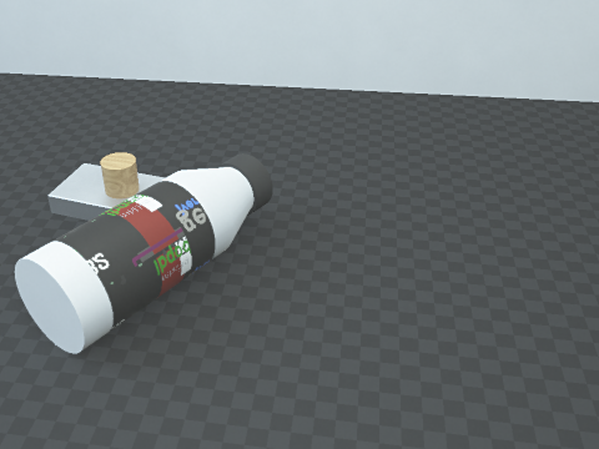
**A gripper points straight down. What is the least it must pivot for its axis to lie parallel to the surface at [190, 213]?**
approx. 47°

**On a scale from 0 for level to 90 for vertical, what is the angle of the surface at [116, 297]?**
approx. 78°

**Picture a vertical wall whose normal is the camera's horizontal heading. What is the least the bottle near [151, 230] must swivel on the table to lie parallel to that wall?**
approx. 53°

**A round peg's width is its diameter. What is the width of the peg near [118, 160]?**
approx. 1.9 cm

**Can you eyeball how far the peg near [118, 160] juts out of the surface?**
approx. 1.8 cm

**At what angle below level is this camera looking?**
approx. 35°

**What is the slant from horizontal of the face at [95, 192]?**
approx. 0°

